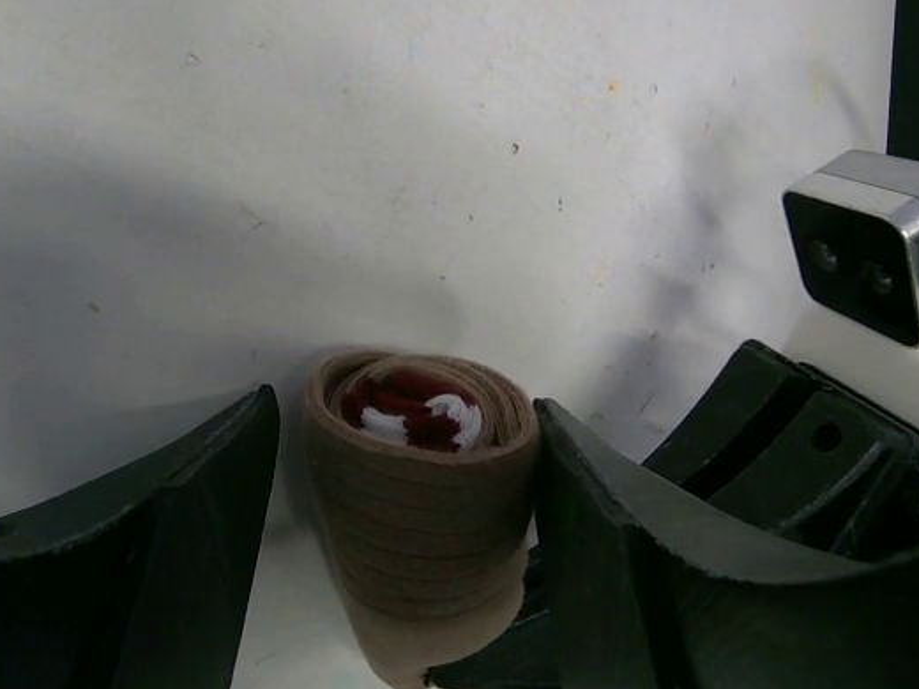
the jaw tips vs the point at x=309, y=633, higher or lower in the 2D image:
Higher.
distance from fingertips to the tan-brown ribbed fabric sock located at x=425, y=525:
3.0 centimeters.
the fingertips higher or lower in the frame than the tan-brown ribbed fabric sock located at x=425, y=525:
Higher.
